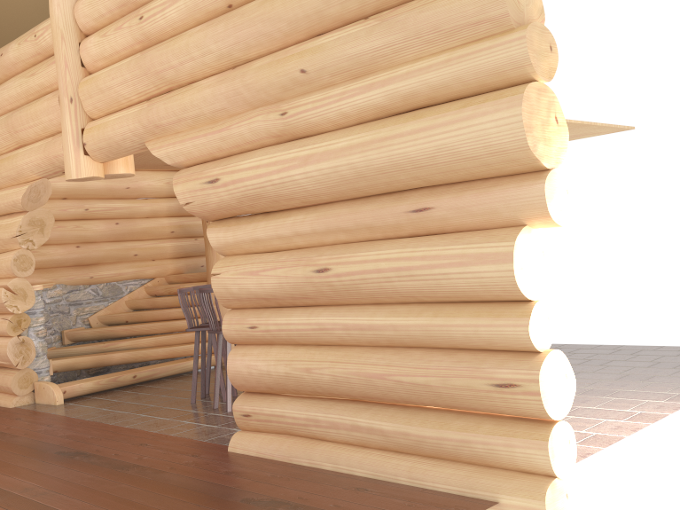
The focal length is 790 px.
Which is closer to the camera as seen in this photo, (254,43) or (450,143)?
(450,143)

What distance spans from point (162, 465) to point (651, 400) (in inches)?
170

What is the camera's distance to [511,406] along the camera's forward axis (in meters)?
4.75

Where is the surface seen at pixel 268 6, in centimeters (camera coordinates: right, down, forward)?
(-55, -189, 598)

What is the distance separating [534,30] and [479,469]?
2.68m

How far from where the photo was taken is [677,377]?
814 centimetres

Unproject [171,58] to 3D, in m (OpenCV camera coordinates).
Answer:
(-1.49, -1.74, 6.89)

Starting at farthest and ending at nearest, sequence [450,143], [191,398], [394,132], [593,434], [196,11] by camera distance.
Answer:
1. [191,398]
2. [196,11]
3. [593,434]
4. [394,132]
5. [450,143]

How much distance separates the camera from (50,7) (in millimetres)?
8176

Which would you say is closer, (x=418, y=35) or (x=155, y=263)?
(x=418, y=35)

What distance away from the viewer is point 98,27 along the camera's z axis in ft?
26.3

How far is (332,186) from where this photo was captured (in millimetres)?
5631

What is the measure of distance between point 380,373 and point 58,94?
16.9ft

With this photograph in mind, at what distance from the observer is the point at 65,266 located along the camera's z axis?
38.4 ft

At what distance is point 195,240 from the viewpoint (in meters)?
13.3

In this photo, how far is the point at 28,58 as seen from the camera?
8.99 m

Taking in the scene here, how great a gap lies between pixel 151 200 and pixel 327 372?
25.7ft

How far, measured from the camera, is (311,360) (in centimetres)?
589

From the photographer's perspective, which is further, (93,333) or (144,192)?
(144,192)

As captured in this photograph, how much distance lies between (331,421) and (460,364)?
1282 millimetres

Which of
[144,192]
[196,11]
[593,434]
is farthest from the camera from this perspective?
[144,192]

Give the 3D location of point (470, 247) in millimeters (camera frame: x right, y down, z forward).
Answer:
(800, -49, 4884)

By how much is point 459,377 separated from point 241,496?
1.68 metres
